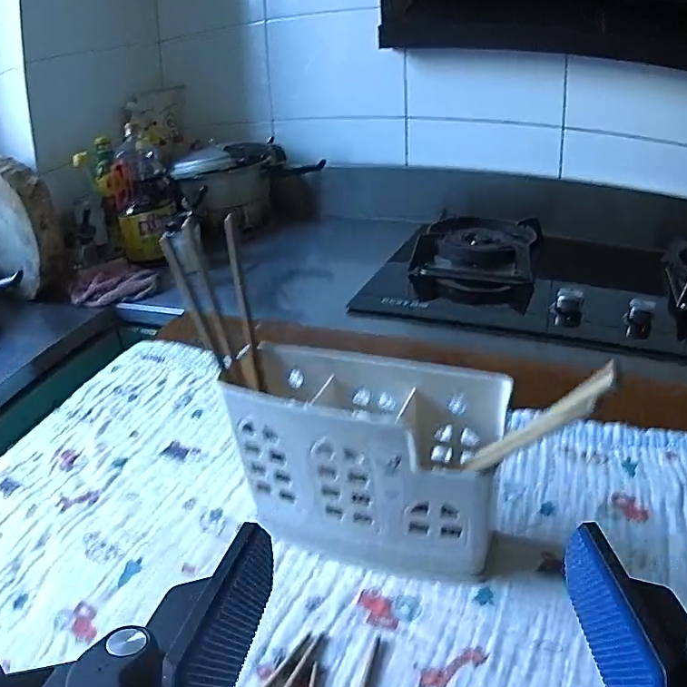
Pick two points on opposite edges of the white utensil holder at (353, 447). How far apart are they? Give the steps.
Real size ≈ 15.1 cm
Opposite edges: (341, 556), (370, 355)
Size in pixels = sqrt((370 - 341)^2 + (556 - 355)^2) = 203 px
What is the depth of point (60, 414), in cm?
58.1
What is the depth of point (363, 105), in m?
1.087
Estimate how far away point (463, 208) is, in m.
1.125
